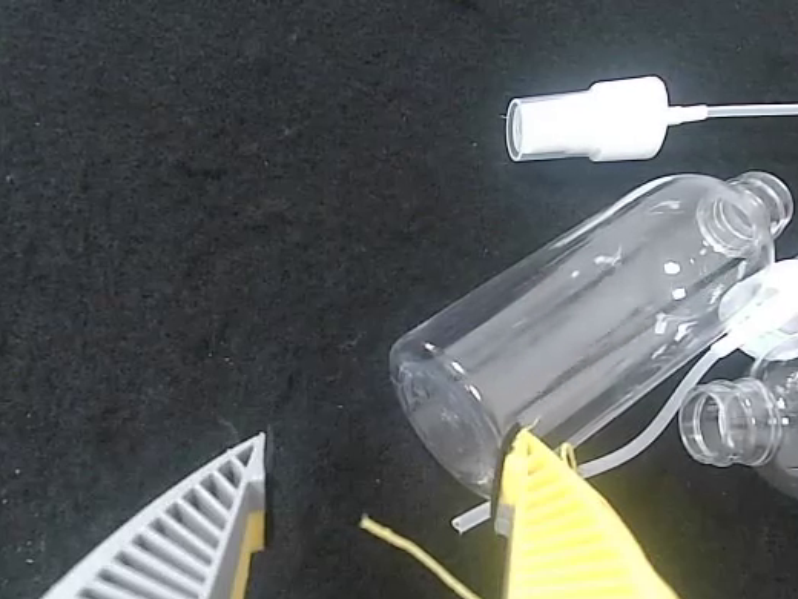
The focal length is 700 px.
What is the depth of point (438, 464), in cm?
16.9
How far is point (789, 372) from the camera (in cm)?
15.4
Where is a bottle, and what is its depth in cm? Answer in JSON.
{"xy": [557, 344], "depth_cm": 14.4}
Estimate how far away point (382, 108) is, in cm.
21.8
